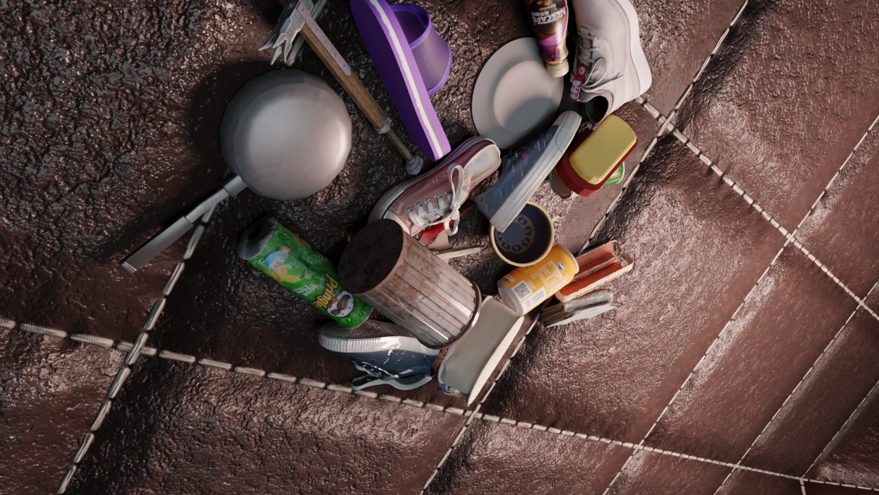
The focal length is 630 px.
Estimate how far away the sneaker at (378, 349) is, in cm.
104.3
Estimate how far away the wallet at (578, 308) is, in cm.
127.8
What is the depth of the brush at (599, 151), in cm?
107.1
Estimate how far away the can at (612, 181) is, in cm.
111.9
